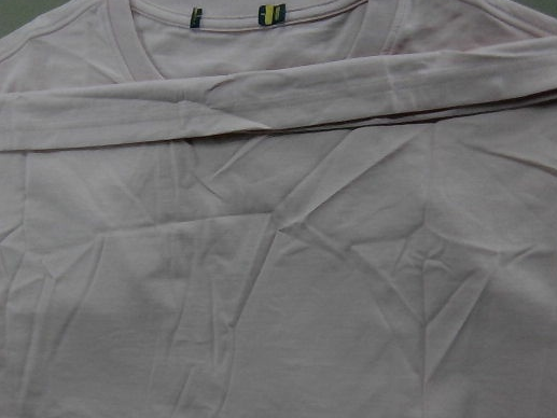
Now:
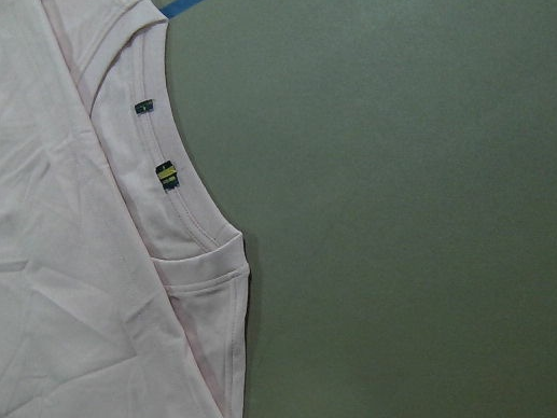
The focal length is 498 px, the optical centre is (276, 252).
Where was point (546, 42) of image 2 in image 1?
out of view
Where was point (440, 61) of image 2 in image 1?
out of view
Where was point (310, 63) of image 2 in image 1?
out of view
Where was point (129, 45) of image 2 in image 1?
out of view
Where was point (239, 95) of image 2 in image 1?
out of view
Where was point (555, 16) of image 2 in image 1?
out of view
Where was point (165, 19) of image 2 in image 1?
out of view
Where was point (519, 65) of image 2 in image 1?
out of view
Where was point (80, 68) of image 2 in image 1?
out of view
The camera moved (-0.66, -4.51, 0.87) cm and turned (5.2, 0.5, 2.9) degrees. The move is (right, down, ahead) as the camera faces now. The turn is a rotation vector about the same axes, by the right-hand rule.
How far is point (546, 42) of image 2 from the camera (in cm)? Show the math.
In image 1: out of view, so can't triangulate
Depth by eye ≈ 26.4 cm
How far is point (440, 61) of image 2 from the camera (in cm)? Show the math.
In image 1: out of view, so can't triangulate
Depth by eye ≈ 27.9 cm
